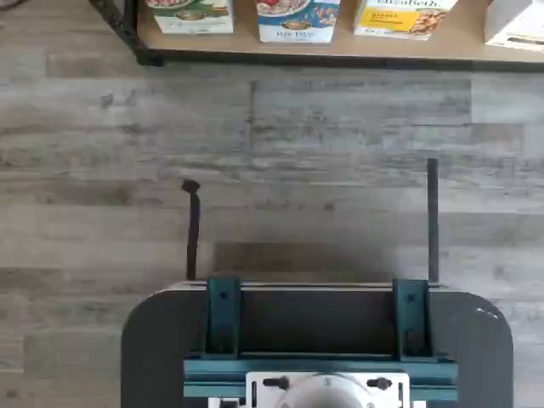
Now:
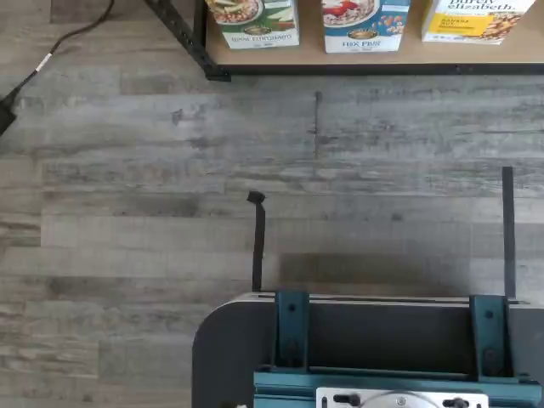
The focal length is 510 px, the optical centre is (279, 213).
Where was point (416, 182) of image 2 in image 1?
[347, 172]
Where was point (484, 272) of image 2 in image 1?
[411, 258]
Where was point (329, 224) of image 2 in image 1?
[264, 213]
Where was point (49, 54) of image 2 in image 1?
out of view
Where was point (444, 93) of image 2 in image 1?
[375, 87]
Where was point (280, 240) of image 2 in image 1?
[214, 229]
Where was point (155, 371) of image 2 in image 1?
[84, 364]
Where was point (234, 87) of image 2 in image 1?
[167, 73]
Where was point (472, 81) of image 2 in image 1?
[400, 75]
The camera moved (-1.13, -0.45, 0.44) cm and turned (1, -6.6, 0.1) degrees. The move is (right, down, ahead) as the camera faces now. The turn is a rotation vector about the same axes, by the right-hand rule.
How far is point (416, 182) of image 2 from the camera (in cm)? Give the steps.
Match in image 1: (347, 172)
Lens distortion: small
Without the rotation = (347, 172) rotated by (-1, 6.6, -0.1) degrees = (408, 180)
Disparity in x = 408 - 416 = -8 px, too small to triangulate
Depth ≈ 95.9 cm
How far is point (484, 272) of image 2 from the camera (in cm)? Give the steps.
Match in image 1: (411, 258)
Lens distortion: small
Without the rotation = (411, 258) rotated by (-1, 6.6, -0.1) degrees = (476, 269)
Disparity in x = 476 - 484 = -8 px, too small to triangulate
Depth ≈ 94.0 cm
